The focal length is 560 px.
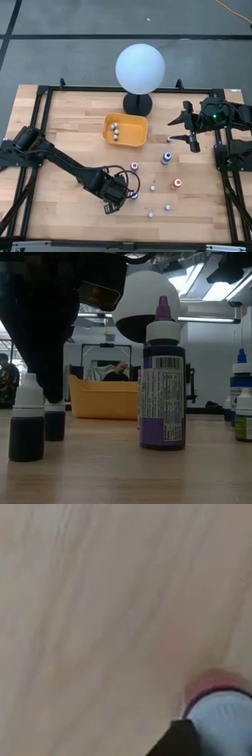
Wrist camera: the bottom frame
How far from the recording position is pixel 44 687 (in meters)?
0.138

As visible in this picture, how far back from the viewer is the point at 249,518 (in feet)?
0.432

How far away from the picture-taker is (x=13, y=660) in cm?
13.8

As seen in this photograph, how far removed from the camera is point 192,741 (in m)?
0.093

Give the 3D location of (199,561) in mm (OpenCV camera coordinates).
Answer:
(18, -16, 133)

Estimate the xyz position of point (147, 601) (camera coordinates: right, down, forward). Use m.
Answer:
(0.005, -0.007, 0.135)

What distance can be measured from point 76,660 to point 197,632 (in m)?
0.030

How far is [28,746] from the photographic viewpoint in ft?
0.459

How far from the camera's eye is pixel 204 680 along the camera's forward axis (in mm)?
134

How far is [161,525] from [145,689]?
0.130ft

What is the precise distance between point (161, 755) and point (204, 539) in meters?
0.064

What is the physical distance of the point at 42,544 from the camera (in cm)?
13.5

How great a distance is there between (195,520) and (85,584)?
30mm

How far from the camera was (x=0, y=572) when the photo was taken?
0.136m

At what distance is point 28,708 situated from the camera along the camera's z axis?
0.456 feet

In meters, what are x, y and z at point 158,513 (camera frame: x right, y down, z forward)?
(0.008, -0.027, 0.133)
